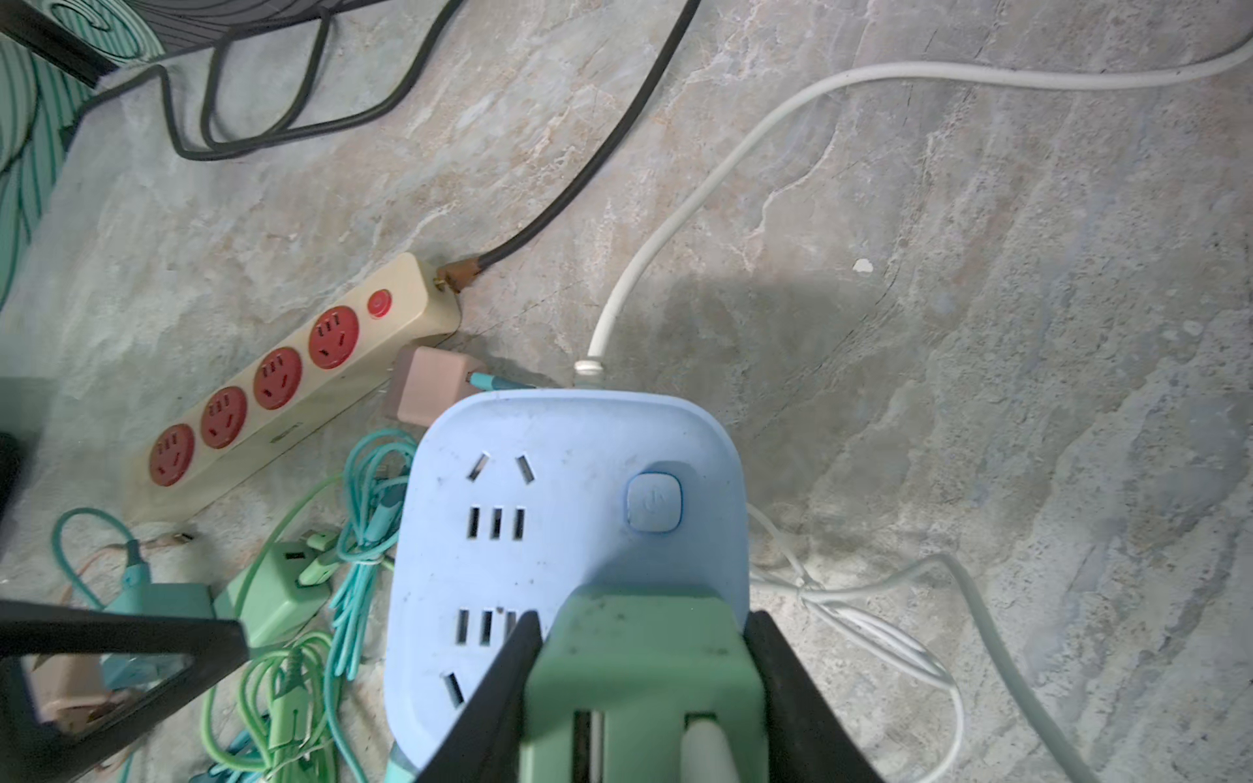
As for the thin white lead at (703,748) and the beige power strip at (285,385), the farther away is the beige power strip.
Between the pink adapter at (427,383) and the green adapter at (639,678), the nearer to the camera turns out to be the green adapter.
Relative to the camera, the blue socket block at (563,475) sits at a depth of 120 millimetres.
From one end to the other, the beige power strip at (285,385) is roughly 242 millimetres.
